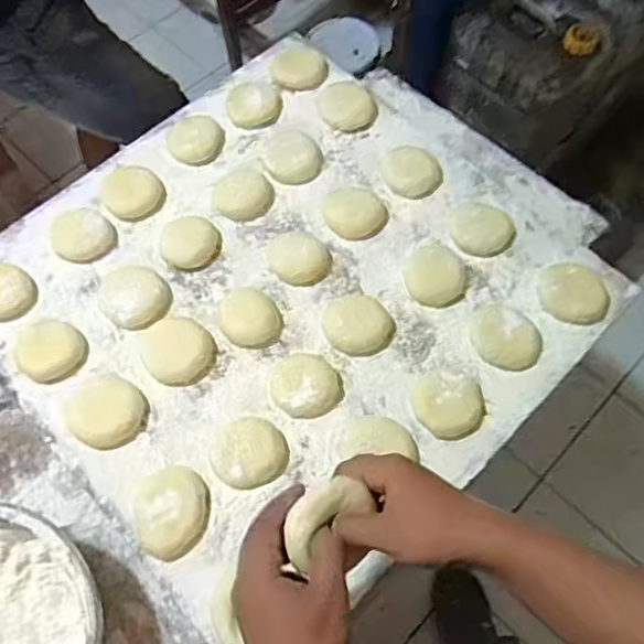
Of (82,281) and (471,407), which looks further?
(82,281)

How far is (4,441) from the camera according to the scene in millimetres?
700

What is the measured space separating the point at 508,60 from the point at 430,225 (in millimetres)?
698

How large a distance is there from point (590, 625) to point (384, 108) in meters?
0.643

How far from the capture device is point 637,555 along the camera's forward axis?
149.5cm

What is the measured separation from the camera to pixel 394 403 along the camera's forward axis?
2.156 feet

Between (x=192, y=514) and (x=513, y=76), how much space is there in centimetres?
109.0

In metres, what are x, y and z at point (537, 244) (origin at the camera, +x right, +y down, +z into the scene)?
(0.253, -0.091, 0.738)

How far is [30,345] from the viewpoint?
2.257ft

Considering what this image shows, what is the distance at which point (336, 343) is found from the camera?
2.228 ft

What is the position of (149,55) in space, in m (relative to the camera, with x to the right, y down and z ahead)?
(-0.644, -0.995, 2.349)

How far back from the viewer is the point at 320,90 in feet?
2.745

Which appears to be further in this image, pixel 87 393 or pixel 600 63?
pixel 600 63

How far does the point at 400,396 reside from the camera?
65.9 centimetres

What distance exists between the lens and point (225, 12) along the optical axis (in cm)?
184.2

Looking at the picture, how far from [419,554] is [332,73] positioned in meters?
0.663

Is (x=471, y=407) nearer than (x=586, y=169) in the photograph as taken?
Yes

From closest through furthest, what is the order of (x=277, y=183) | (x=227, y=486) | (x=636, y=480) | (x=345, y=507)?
(x=345, y=507), (x=227, y=486), (x=277, y=183), (x=636, y=480)

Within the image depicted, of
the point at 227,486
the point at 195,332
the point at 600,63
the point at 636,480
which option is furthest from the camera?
the point at 636,480

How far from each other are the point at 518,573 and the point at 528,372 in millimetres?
280

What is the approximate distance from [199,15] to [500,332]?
2055 mm

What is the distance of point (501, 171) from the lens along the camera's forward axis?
0.846 meters

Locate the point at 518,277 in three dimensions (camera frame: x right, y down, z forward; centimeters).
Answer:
(22.3, -5.1, 71.4)
